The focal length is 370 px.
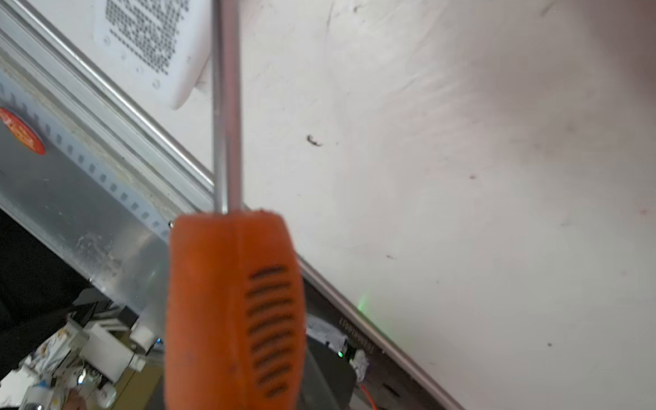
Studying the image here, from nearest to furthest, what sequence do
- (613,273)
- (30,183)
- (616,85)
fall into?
1. (616,85)
2. (613,273)
3. (30,183)

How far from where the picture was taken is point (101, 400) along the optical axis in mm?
811

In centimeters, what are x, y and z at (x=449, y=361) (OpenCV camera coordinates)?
(6.6, 8.3, 25.2)

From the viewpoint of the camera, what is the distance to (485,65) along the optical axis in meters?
0.112

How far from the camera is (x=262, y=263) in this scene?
5.7 cm

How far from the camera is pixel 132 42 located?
119 mm

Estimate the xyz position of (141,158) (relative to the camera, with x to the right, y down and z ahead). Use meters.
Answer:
(-0.124, -0.028, 0.226)

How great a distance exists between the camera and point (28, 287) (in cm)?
72.1

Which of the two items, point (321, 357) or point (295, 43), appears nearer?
point (295, 43)

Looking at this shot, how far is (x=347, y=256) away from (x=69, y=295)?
0.867m

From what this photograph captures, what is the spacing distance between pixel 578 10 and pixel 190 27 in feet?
0.319

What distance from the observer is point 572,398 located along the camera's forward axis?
0.733 feet

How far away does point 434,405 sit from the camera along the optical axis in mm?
301

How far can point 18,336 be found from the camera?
0.706 metres

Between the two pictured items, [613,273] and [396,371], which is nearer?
[613,273]

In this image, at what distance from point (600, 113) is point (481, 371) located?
17.0 centimetres
